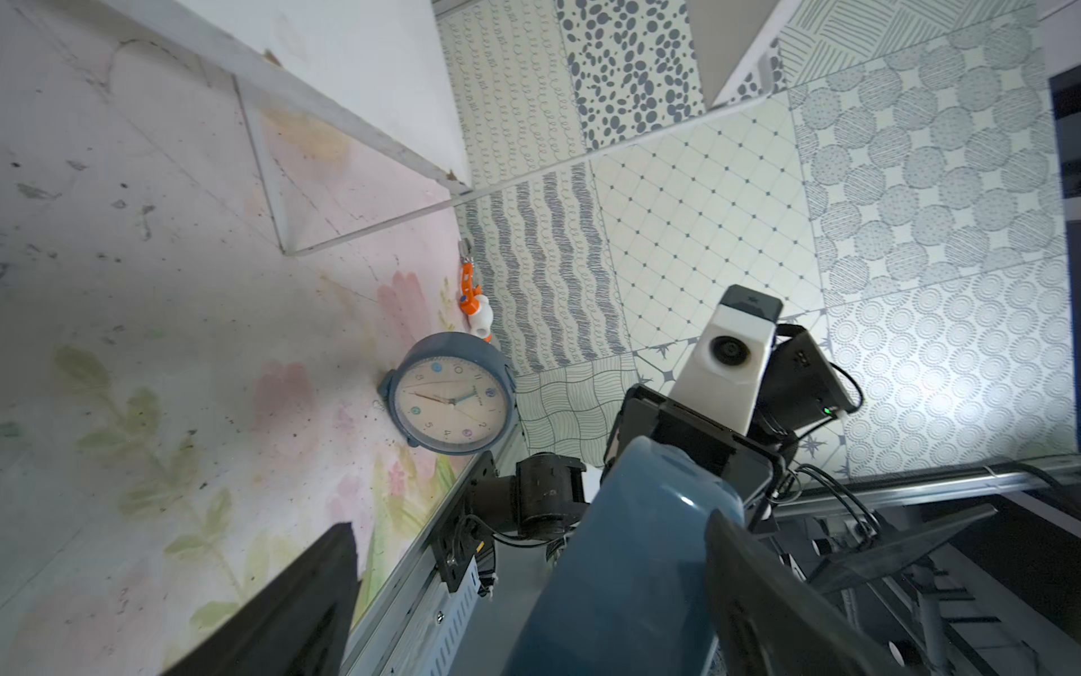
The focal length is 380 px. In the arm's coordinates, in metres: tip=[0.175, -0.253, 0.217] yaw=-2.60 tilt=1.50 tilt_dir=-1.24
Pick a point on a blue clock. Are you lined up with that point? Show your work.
Blue clock: pixel (448, 392)
Where the gripper would land if lowered straight down: (6, 632)
Error right in the picture: about 0.149 m
Error up in the picture: about 0.213 m
Picture right, in the arm's axes = (cos(yaw), sin(yaw)) = (cos(-2.60), sin(-2.60)) = (-0.857, -0.516)
Picture up, in the arm's axes = (-sin(yaw), cos(yaw)) = (0.516, -0.857)
Move = error right * picture right + error up * picture up = 0.149 * (-0.857, -0.516) + 0.213 * (0.516, -0.857) = (-0.018, -0.259) m
Target = tip + move = (0.175, -0.253) + (-0.018, -0.259) = (0.157, -0.512) m
Distance to move = sqrt((-0.018)^2 + (-0.259)^2) = 0.260 m
Lined up (within 0.02 m)? 0.260 >= 0.02, so no
